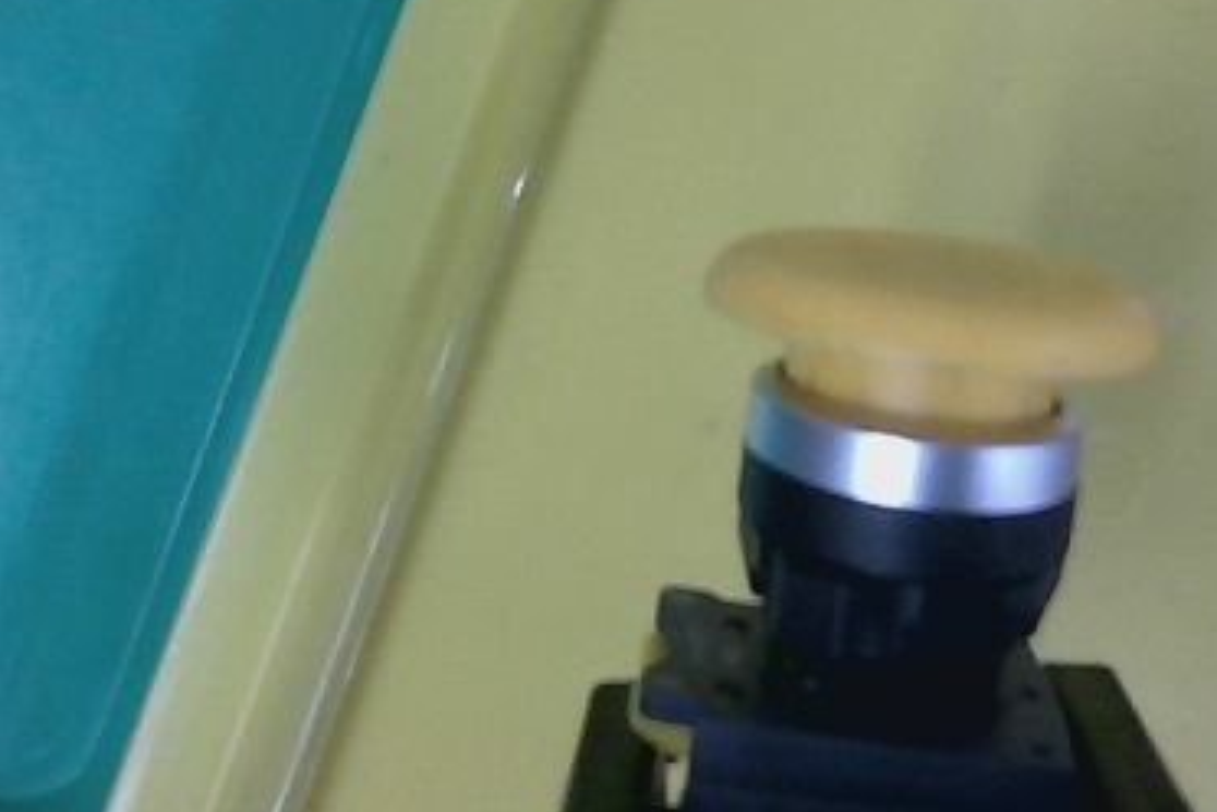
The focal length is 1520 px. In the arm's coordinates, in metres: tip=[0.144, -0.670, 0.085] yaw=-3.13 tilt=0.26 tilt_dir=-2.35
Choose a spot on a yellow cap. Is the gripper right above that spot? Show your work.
Yellow cap: pixel (927, 302)
Spot straight below the gripper: (848, 761)
Gap right in the picture ≈ 0.001 m
Gap up in the picture ≈ 0.048 m
Picture right, in the arm's axes = (cos(yaw), sin(yaw)) = (cos(-3.13), sin(-3.13)) = (-1.000, -0.012)
Picture up, in the arm's axes = (-sin(yaw), cos(yaw)) = (0.012, -1.000)
Move = gap right × picture right + gap up × picture up = 0.001 × (-1.000, -0.012) + 0.048 × (0.012, -1.000) = (0.000, -0.048) m
Target = tip + move = (0.144, -0.670) + (0.000, -0.048) = (0.144, -0.718) m
Length of the move = √(0.000² + (-0.048)²) = 0.048 m
Lined up (within 0.02 m)? 0.048 ≥ 0.02, so no
